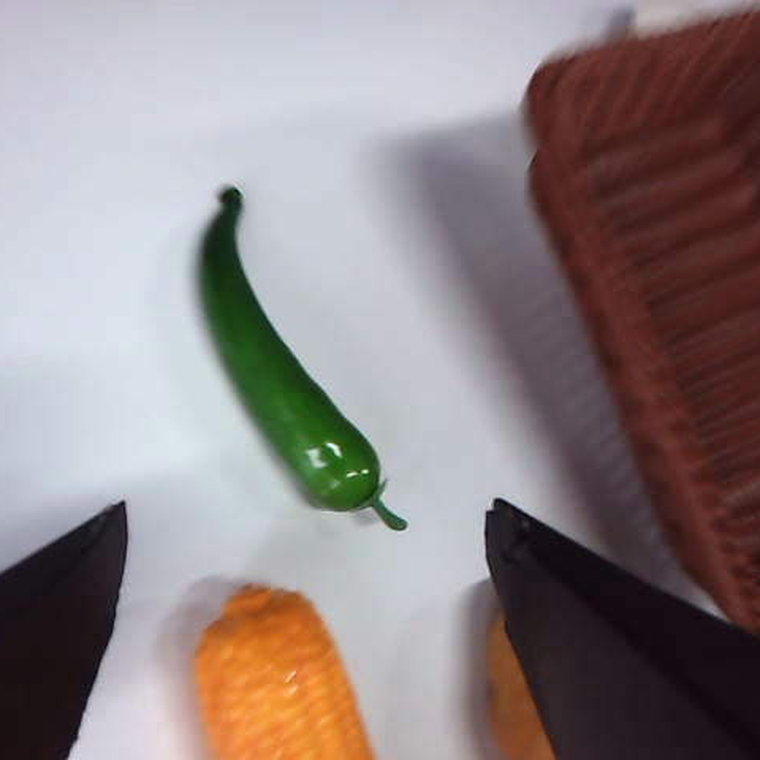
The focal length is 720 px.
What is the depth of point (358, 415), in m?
0.334
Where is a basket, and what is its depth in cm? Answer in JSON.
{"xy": [692, 303], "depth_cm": 37.1}
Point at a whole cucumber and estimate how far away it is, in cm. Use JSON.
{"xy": [284, 382], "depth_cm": 29.3}
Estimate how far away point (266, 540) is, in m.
0.294
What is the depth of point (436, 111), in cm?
45.0
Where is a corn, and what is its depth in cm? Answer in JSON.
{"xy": [273, 683], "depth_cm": 21.7}
